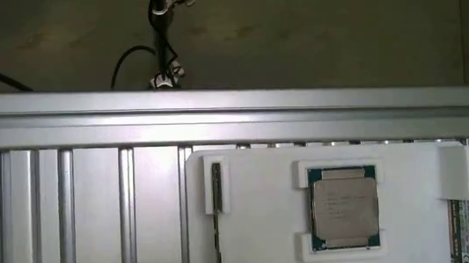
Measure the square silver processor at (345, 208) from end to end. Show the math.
Real size ~ 4.2 cm
Edge pixels: (343, 179), (348, 245)
Size in pixels = sqrt((348 - 343)**2 + (245 - 179)**2) = 66 px
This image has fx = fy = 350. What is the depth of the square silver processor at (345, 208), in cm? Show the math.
Depth = focal length * real size / size in pixels = 350 * 4.2 / 66 = 22.3 cm
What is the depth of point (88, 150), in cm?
22.8
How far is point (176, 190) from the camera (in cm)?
23.1
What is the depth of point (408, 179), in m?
0.235
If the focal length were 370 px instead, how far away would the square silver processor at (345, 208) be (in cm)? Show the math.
Depth = focal length * real size / size in pixels = 370 * 4.2 / 66 = 23.5 cm
